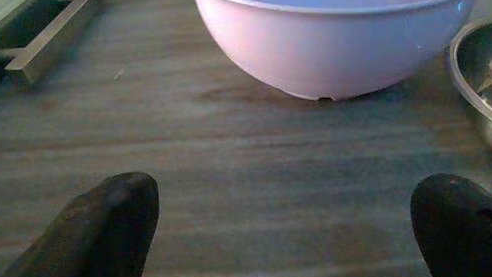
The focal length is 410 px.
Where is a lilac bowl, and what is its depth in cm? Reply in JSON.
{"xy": [338, 13], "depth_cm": 14.1}
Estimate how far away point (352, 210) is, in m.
0.161
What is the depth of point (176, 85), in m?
0.229
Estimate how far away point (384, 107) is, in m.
0.206
